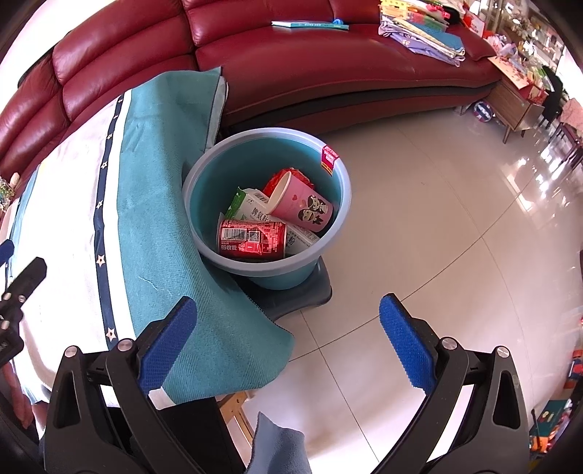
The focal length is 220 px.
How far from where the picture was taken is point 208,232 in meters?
0.347

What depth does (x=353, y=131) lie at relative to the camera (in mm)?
897

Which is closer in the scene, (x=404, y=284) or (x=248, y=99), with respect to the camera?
(x=248, y=99)

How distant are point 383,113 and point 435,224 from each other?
0.479 m

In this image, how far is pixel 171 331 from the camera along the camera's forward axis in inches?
3.24

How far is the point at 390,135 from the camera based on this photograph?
2.916 feet

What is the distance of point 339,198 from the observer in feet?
0.995

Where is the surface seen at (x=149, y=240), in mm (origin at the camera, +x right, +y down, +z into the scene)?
(-146, 6, 204)

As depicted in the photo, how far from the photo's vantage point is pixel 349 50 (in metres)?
0.524

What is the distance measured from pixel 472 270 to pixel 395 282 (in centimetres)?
35.4

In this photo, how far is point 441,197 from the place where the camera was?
0.756m

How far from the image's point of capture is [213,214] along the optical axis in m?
0.378

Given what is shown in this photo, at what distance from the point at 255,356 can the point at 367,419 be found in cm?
59.7

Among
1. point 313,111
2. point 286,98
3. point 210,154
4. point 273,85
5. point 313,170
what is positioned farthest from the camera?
point 313,111

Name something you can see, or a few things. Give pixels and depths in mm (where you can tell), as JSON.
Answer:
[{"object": "red can", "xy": [251, 239], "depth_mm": 293}, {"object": "pink paper cup", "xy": [302, 208], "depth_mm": 316}, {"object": "blue plastic basin", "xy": [330, 219]}, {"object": "wooden cabinet", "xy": [517, 106]}]

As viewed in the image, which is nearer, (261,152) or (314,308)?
(261,152)

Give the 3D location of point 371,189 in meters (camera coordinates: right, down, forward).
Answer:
(0.310, -0.170, 0.780)

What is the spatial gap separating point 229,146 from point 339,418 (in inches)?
29.46
